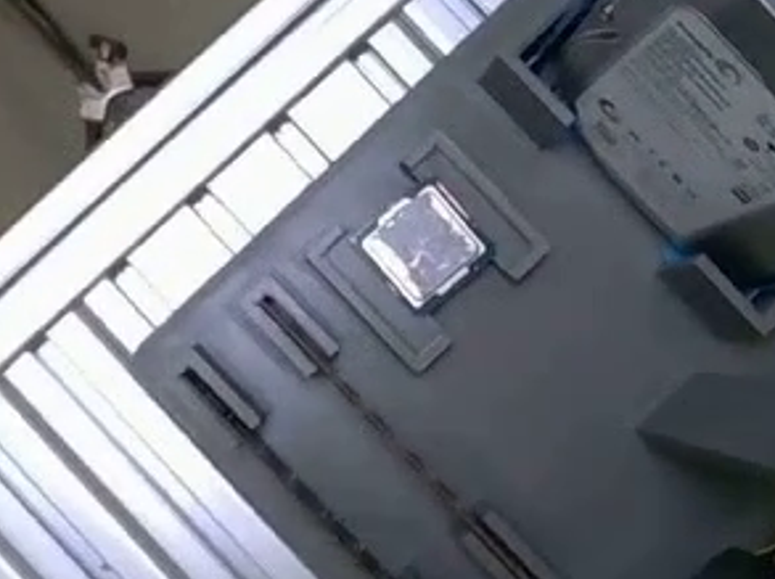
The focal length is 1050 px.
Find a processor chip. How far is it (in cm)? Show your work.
Location: (421, 244)
Edge pixels: (391, 205), (457, 285)
Size in the image = √((457 − 391)² + (285 − 205)²) = 104 px
Physical size ≈ 3.5 cm
Distance = focal length × physical size / size in the image = 1050 × 3.5 / 104 = 35.3 cm
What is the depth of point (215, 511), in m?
0.378
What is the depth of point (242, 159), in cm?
37.9
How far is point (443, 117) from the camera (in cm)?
37.1
